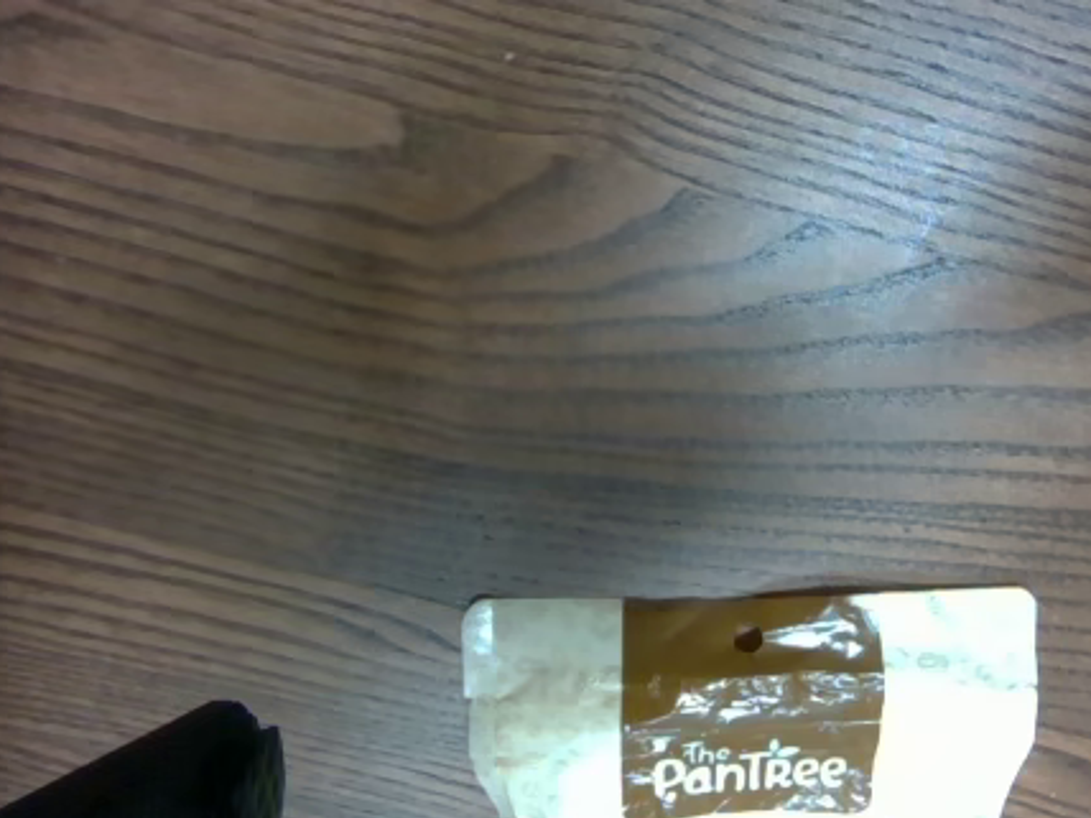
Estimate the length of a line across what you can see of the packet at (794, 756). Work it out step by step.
Actual size: about 15.3 cm
Edge pixels: (474, 763), (1024, 751)
Size in the image = sqrt((1024 - 474)^2 + (763 - 751)^2) = 550 px
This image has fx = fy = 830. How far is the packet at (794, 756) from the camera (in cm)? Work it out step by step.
Distance from the camera = focal length * actual size / size in the image = 830 * 15.3 / 550 = 23.1 cm
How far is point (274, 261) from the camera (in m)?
0.20
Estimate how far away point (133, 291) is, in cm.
20.0
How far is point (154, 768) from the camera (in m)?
0.07
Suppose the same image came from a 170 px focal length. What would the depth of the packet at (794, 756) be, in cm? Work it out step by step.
Distance from the camera = focal length * actual size / size in the image = 170 * 15.3 / 550 = 4.7 cm
